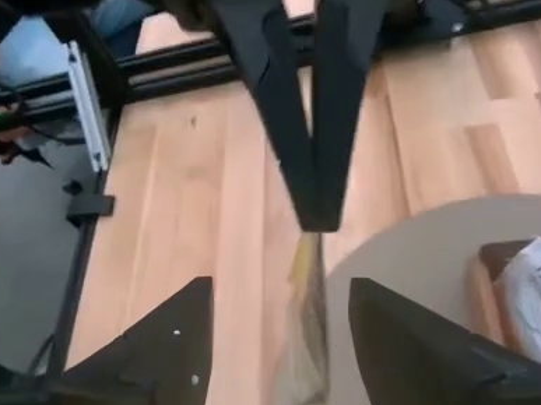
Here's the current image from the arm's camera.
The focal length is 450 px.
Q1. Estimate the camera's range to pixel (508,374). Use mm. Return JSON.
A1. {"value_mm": 63}

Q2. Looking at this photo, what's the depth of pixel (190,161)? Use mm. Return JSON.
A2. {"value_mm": 523}

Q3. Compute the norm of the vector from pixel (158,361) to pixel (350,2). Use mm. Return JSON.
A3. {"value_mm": 85}

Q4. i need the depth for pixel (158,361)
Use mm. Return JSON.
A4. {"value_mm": 63}

